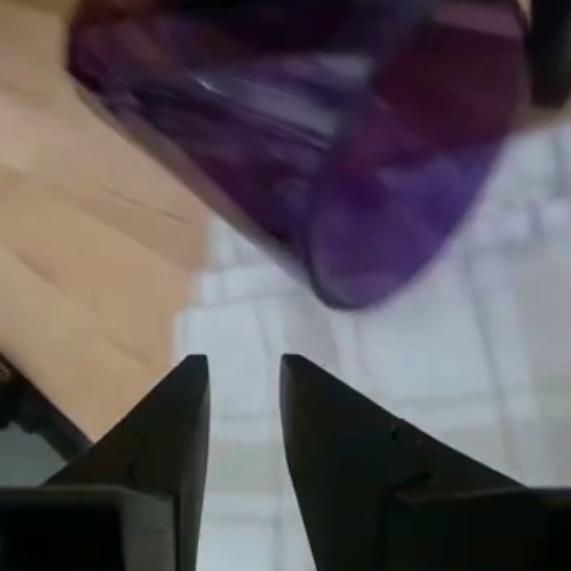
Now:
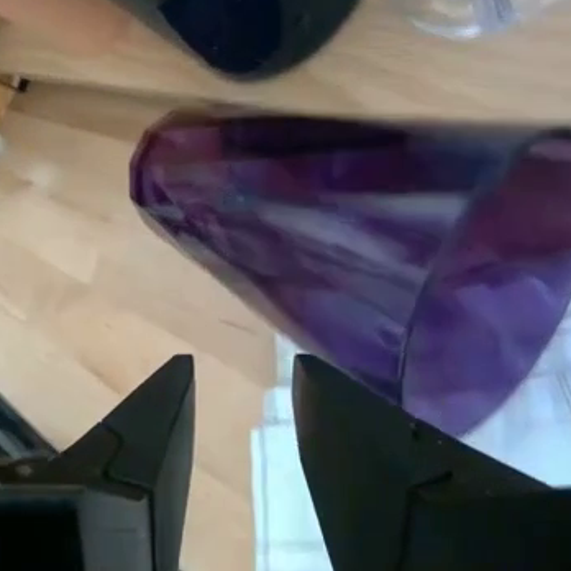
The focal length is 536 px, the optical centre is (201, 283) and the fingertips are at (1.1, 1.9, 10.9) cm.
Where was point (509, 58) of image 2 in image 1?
out of view
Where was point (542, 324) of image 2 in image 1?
[455, 209]
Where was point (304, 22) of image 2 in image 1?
out of view
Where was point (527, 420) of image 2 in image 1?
[431, 299]
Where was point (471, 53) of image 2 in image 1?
out of view
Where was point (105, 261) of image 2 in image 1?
[41, 148]
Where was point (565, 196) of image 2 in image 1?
[490, 79]
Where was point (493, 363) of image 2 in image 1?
[405, 244]
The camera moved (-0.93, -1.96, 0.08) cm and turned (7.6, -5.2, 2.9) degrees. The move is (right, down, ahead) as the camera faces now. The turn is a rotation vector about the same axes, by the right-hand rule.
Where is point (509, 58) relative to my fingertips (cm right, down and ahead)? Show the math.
Same point in image 1: out of view, so can't triangulate
Estimated depth ≈ 19.4 cm
Right of the camera ≈ 11.3 cm
Down from the camera ≈ -8.3 cm
From the fingertips = (right, down, depth) − fingertips = (11.3, -8.3, 19.4) − (1.1, 1.9, 10.9) = (10.2, -10.2, 8.5) cm
Between the fingers? no
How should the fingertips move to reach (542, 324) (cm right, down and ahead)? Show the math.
Same point in image 1: (455, 209)
Lens distortion: small
Without the rotation = (455, 209) rotated by (-7.6, 5.2, -2.9) degrees = (512, 264)
Parallax in y = 264 − 324 = -60 px
Pixels from centre = 264 − 283 = -19 px
Depth = (focal length × move down − pixels from centre × move ahead) / parallax = (536 × (-1.96) − (-19) × 0.08) / (-60) = (-1050.56 − (-1.52)) / (-60) = -1049.04 / (-60) = 17.5 cm
Right of the camera ≈ 11.3 cm
Down from the camera ≈ 1.3 cm
From the fingertips = (right, down, depth) − fingertips = (11.3, 1.3, 17.5) − (1.1, 1.9, 10.9) = (10.2, -0.6, 6.6) cm
Between the fingers? no
